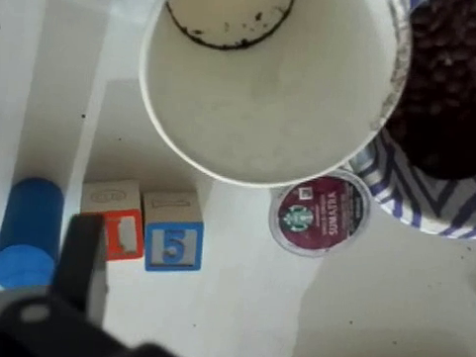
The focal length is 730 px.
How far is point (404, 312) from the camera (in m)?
0.434
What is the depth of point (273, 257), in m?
0.410
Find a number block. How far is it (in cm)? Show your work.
Pixel: (171, 209)
Opposite edges: (173, 193), (173, 270)
Size in pixels = 270 - 193 = 77 px
Physical size ≈ 4.0 cm
Distance = focal length × physical size / size in pixels = 730 × 4.0 / 77 = 37.9 cm
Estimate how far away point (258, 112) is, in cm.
30.0
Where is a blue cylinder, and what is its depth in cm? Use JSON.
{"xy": [26, 253], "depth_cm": 33.1}
